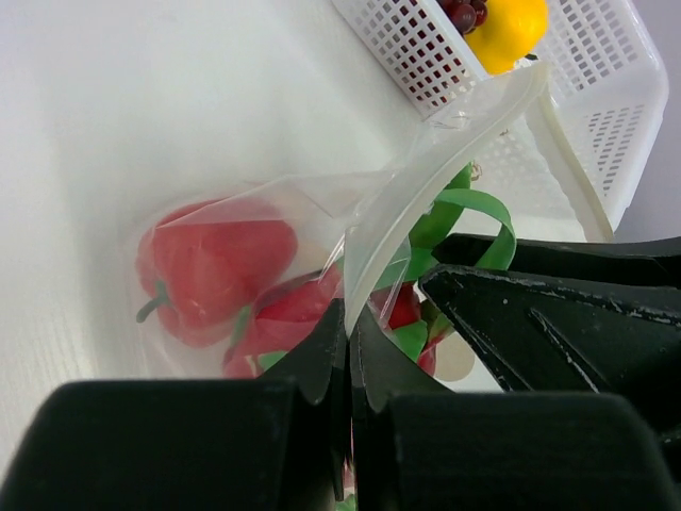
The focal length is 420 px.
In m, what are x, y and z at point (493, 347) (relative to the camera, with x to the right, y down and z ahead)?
(0.050, 0.031, 0.141)

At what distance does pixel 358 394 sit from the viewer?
7.3 centimetres

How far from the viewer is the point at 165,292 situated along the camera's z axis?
10.49 inches

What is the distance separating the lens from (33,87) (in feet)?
0.81

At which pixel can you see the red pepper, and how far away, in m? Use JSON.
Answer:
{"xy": [214, 261], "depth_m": 0.262}

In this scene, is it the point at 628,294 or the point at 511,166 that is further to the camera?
the point at 511,166

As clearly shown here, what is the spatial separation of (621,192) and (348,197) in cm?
24.9

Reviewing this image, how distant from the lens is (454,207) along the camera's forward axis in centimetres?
16.4

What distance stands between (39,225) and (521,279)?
0.852 ft

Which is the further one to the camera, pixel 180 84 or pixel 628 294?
pixel 180 84

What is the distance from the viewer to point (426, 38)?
1.013 ft

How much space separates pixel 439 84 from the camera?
0.34 metres

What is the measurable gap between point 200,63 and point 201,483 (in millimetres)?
326

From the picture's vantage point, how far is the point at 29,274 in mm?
235

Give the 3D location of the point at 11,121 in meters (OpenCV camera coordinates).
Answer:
(-0.195, -0.078, 0.239)

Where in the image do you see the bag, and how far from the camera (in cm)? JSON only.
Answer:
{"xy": [267, 213], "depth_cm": 30.2}

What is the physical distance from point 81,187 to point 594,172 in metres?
0.44

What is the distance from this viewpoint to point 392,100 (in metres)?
0.39

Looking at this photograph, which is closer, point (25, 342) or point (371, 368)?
point (371, 368)
